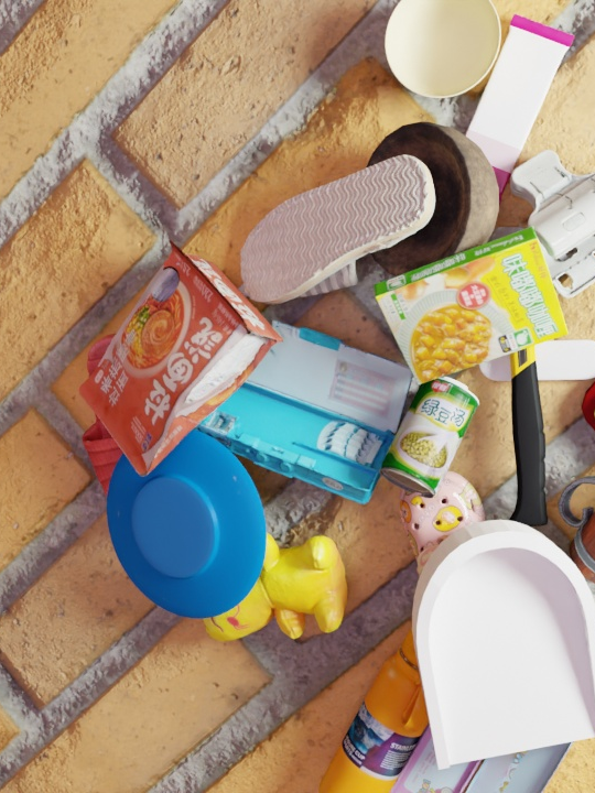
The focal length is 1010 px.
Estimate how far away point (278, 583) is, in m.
1.130
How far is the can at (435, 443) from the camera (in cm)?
109.7
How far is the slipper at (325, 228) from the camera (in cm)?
109.2
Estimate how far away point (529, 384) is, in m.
1.074
